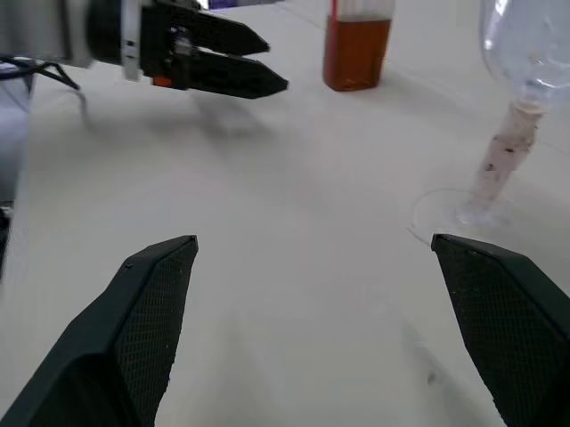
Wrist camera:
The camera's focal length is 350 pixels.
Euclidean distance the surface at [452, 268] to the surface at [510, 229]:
14.9 centimeters.
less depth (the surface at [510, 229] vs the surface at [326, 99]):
The surface at [510, 229].
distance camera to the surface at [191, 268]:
9.7 centimeters.
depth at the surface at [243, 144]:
27.4 centimeters.
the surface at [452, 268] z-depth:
9.3 centimeters.
